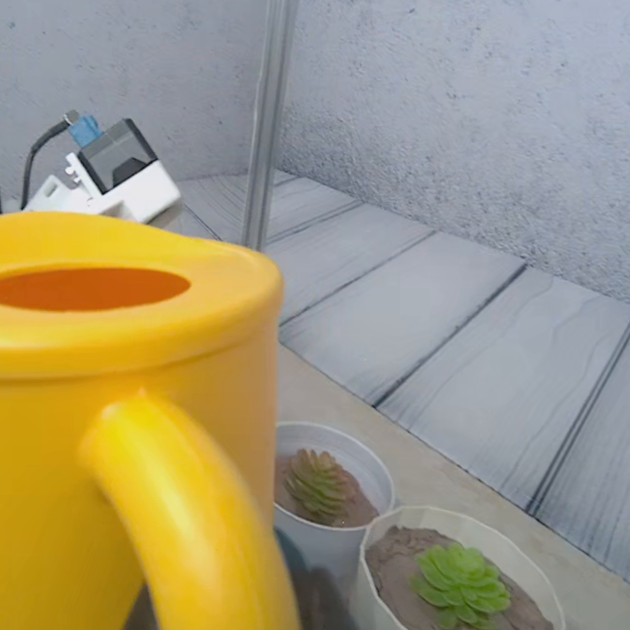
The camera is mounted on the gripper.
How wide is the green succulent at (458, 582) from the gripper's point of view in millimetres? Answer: 61
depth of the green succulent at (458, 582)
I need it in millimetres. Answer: 415
